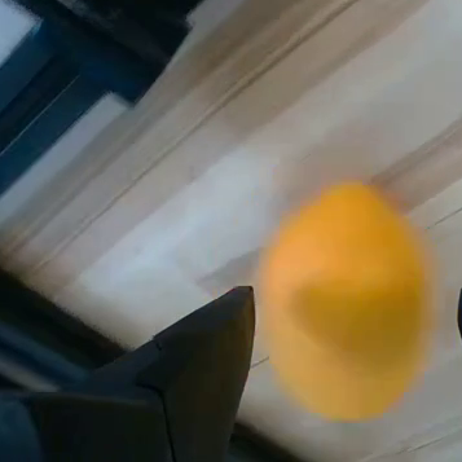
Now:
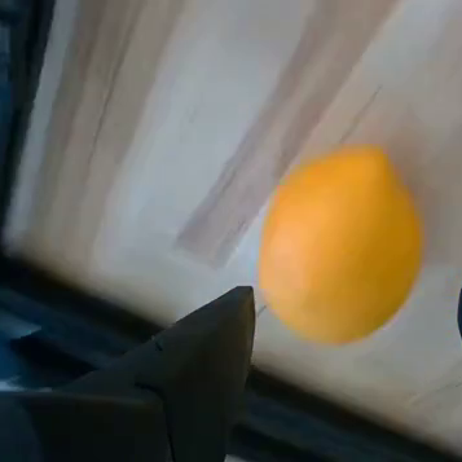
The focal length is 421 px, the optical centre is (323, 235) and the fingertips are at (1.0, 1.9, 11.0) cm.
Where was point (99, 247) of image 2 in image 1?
[97, 269]
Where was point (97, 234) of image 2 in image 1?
[100, 258]
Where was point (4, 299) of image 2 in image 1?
out of view
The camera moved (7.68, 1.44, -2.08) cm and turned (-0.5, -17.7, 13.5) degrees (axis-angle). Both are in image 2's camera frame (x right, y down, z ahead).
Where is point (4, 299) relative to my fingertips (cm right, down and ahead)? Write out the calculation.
Same point in image 1: out of view, so can't triangulate
Depth ≈ 18.6 cm
Right of the camera ≈ -14.3 cm
Down from the camera ≈ 2.9 cm
Offset = (right, down, depth) - fingertips = (-14.3, 2.9, 18.6) - (1.0, 1.9, 11.0) = (-15.3, 1.0, 7.6) cm
Between the fingers? no
